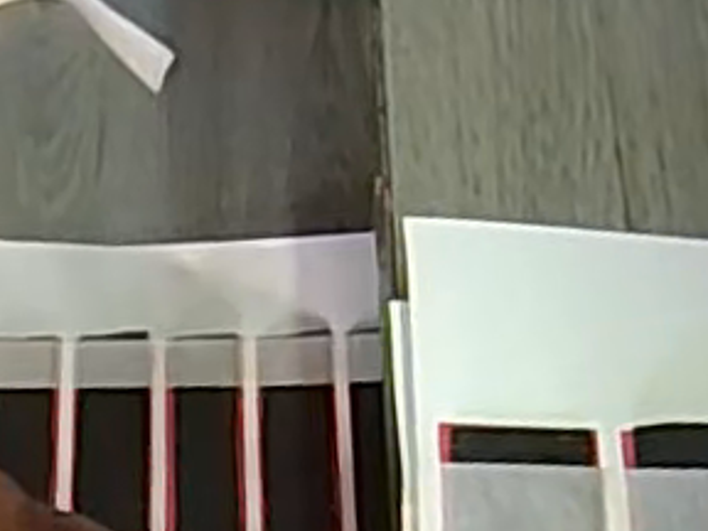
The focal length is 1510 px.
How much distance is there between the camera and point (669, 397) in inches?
10.94

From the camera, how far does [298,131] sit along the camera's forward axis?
2.077 ft

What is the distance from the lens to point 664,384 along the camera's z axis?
0.914 feet

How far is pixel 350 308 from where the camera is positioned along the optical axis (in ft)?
1.94

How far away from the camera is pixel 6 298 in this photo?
0.58 metres

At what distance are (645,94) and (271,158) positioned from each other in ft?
1.05

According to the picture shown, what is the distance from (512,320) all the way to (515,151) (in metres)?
0.05

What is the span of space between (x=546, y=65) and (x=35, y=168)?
33.8cm

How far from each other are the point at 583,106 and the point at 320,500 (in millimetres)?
299

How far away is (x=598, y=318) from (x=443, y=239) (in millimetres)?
31

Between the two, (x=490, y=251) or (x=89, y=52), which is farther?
(x=89, y=52)

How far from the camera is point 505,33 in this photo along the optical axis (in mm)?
322

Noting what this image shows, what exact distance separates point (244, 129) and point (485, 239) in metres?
0.36

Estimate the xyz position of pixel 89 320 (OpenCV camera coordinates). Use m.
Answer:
(-0.104, 0.022, 0.589)

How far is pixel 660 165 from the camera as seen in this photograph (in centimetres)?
31.6

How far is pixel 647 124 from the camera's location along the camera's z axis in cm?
32.0

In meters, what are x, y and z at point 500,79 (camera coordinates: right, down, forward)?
(0.030, -0.039, 0.317)

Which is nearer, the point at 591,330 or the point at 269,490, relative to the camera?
the point at 591,330

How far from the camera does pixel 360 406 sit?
1.923 ft

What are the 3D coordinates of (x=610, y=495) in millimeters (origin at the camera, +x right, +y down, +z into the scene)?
(44, 39, 271)

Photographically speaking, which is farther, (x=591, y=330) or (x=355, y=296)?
(x=355, y=296)
